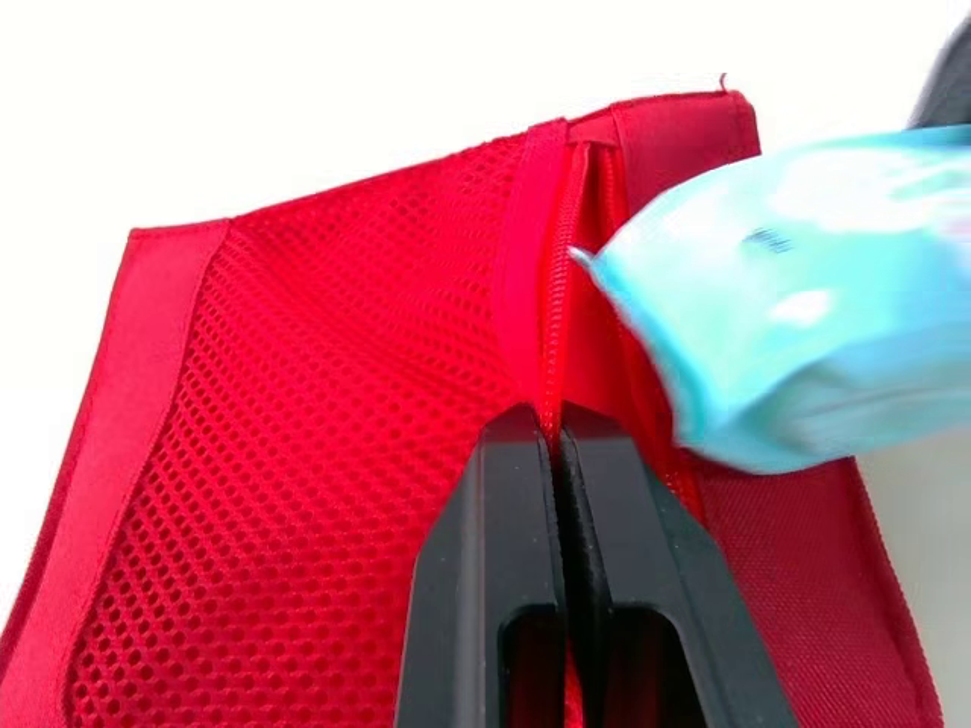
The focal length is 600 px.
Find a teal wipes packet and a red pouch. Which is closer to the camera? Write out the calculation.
Teal wipes packet: pixel (791, 287), depth ≈ 8.2 cm
Red pouch: pixel (308, 357), depth ≈ 13.7 cm
Depths: 8.2 < 13.7
Answer: teal wipes packet
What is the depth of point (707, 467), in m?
0.103
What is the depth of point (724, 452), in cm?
9.4
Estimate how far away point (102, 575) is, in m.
0.128
